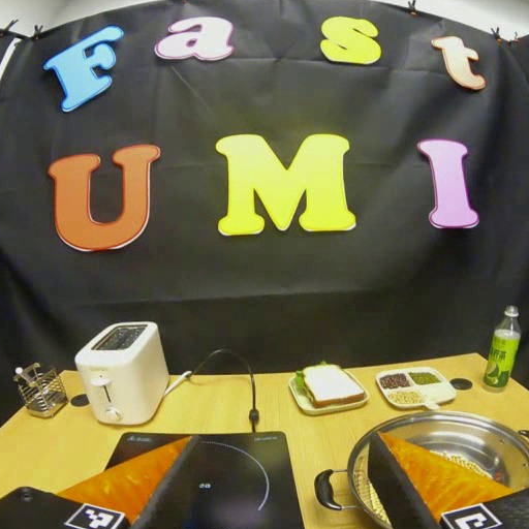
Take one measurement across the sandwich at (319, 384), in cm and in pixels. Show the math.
Physical span ≈ 11.9 cm
Edges: (299, 388), (354, 380)
Span in the image = √((354 - 299)² + (388 - 380)²) = 56 px
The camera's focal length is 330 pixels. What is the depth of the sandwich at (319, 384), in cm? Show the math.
Depth = focal length · physical span / span in the image = 330 · 11.9 / 56 = 70.1 cm
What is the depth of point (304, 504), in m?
0.375
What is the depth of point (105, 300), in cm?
79.6
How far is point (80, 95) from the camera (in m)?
0.644
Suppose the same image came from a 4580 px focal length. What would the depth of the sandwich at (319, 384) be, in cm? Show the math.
Depth = focal length · physical span / span in the image = 4580 · 11.9 / 56 = 973.2 cm
